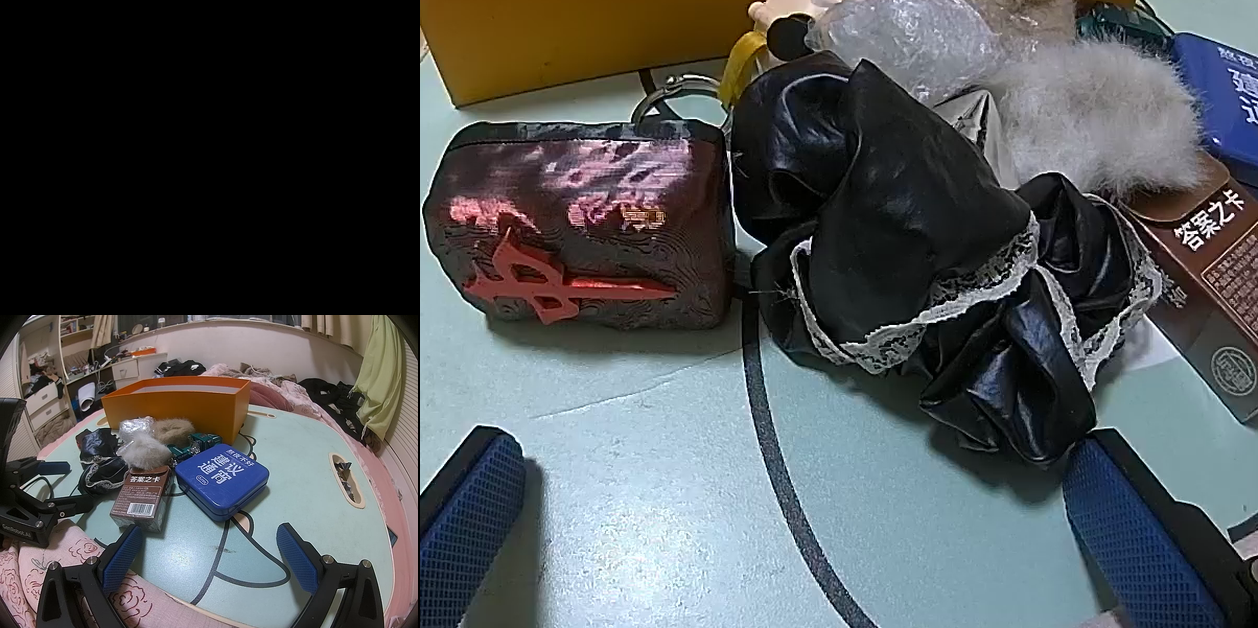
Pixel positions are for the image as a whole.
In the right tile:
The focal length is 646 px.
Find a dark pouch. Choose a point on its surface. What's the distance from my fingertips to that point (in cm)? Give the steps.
Where the fingertips would meet: at (789, 420), depth ≈ 13.1 cm
Dark pouch: at (588, 230), depth ≈ 10.6 cm
Forward = object depth - fingertip depth = 10.6 - 13.1 = -2.5 cm
Right of the fingertips ≈ -3.4 cm
Down from the fingertips ≈ -3.9 cm
Straight-line distance = √(forward² + right² + down²) = √((-2.5)² + (-3.4)² + (-3.9)²) = 5.7 cm
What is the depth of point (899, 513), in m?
0.109
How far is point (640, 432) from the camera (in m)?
0.118
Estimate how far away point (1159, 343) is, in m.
0.129
